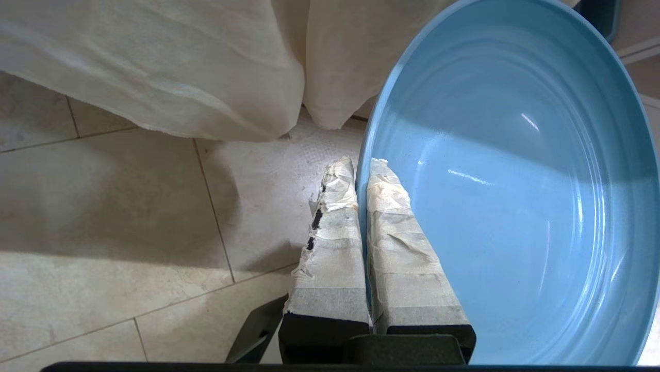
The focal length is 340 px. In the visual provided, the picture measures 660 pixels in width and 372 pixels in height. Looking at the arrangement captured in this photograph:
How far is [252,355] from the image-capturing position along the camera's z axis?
43.3cm

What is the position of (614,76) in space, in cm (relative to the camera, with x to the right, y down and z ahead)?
(14.4, -5.8, 16.9)

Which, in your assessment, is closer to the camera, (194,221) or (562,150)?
(562,150)

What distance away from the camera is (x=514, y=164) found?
0.576 ft

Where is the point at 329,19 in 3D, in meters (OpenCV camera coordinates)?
(-0.002, -0.153, 0.299)

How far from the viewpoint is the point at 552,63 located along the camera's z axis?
0.171m

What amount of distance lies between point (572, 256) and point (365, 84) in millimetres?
301

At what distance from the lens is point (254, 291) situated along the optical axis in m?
0.648

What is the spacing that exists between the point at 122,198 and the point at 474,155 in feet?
1.940

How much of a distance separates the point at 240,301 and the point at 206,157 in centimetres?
27.9

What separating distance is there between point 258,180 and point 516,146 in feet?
1.719

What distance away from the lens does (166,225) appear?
59.5 cm

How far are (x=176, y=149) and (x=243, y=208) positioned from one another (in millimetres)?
160

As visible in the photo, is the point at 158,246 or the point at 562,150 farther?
the point at 158,246

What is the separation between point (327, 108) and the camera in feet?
1.549

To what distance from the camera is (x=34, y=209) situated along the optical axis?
1.753ft

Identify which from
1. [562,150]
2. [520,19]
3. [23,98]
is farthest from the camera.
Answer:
[23,98]

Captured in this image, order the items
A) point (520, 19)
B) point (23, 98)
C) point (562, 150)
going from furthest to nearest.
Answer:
1. point (23, 98)
2. point (562, 150)
3. point (520, 19)

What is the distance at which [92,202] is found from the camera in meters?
0.559

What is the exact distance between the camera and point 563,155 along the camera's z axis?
18.4 cm

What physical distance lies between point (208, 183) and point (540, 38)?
1.843ft

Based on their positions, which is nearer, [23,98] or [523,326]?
[523,326]

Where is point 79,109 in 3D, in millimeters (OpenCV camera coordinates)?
(-418, -135, 551)
